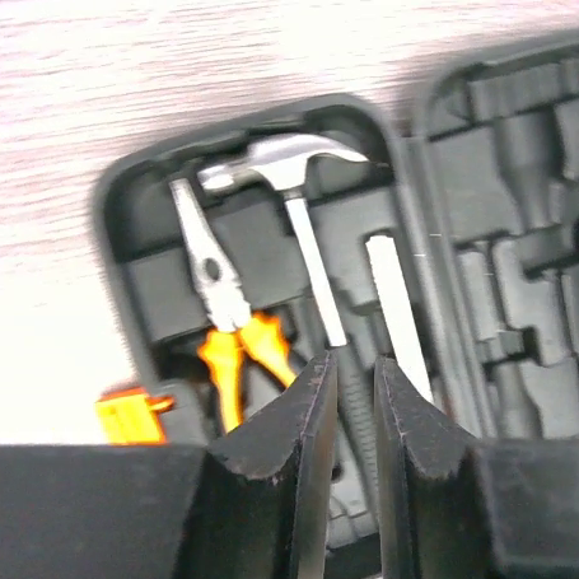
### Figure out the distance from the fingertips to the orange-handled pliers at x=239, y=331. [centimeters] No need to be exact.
About 11 centimeters from the orange-handled pliers at x=239, y=331.

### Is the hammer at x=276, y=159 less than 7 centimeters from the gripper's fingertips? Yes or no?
No

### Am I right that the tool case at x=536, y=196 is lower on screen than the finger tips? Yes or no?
No.

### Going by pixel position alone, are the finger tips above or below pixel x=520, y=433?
In the image, the finger tips are above pixel x=520, y=433.

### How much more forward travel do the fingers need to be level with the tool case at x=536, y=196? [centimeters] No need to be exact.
Roughly 13 centimeters.

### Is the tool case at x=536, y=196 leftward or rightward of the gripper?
Should be right.

